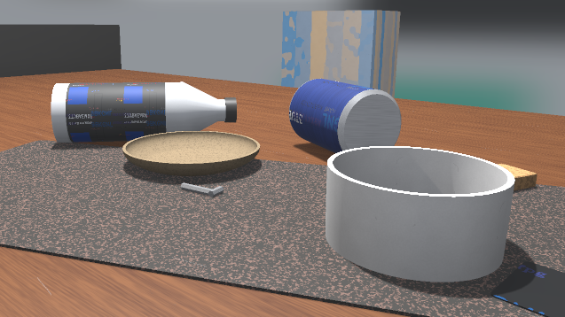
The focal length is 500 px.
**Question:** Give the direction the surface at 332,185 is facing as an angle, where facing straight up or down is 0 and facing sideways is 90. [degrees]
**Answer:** About 89 deg

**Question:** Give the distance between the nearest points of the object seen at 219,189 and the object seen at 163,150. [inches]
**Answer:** About 0.6 in

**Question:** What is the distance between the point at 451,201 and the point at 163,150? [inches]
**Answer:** About 13.0 in

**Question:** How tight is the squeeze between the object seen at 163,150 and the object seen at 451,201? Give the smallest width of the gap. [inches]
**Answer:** About 4.6 in

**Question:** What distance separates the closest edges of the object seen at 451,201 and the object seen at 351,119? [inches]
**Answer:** About 4.3 in

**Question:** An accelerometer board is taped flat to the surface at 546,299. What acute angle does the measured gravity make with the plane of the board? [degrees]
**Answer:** About 90 deg

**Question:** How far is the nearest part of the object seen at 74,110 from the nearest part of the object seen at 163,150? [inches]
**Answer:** About 0.4 in

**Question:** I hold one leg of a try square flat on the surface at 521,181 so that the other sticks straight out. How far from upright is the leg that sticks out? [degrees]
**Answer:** About 89 deg

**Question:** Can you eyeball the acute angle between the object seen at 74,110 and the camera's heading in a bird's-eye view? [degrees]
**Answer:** About 78 deg

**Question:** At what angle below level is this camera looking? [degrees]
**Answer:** About 15 deg

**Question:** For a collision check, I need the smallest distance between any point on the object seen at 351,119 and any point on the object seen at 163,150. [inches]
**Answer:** About 2.4 in

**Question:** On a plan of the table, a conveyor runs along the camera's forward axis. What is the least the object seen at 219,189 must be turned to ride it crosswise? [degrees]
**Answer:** About 29 deg

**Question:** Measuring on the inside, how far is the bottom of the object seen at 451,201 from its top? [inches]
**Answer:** About 1.6 in

